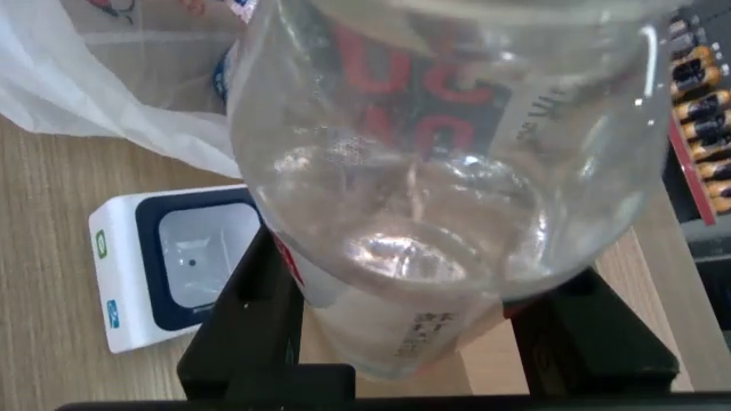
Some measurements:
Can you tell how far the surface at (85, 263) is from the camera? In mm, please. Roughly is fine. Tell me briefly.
Estimated at 253 millimetres.
